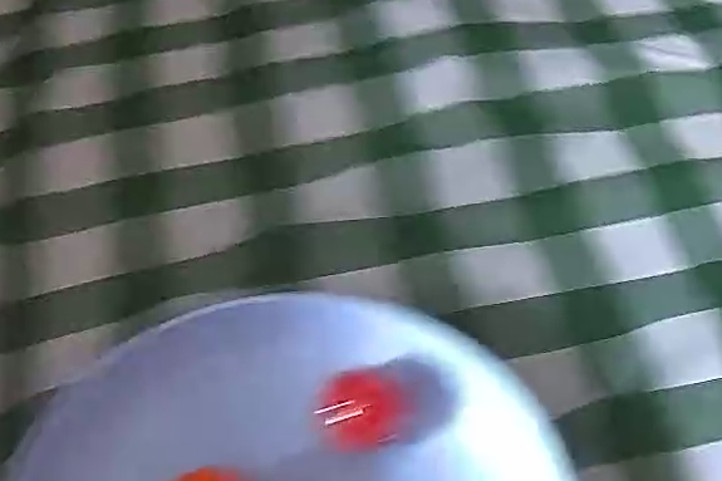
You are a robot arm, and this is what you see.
Planning a pinch grasp on the red fruit @ 363,405: how wide is it?
32 millimeters.
Please report the distance between the lens and the light blue plate.
347 millimeters.
What's the depth of the red fruit @ 363,405 in this frame?
331 millimeters.
